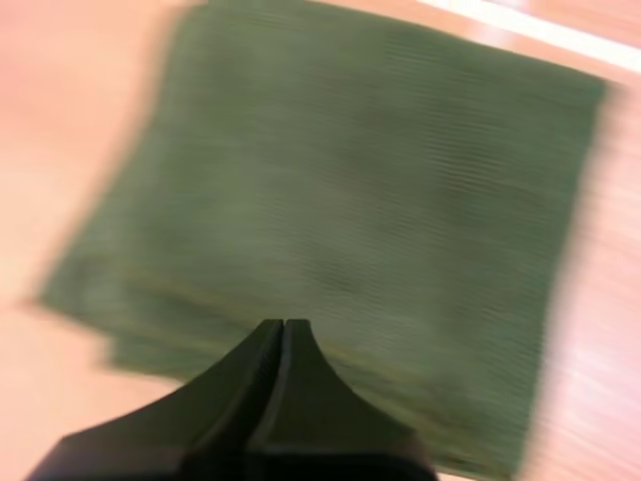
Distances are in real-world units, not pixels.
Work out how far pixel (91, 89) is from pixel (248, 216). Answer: Approx. 12.3 centimeters
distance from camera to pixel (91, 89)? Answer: Approx. 22.0 centimeters
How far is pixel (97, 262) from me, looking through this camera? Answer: Approx. 19.9 centimeters
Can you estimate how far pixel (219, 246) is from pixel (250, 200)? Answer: Approx. 2.7 centimeters
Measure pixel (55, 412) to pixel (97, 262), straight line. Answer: Approx. 7.4 centimeters
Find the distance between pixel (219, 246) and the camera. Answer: Approx. 19.3 centimeters
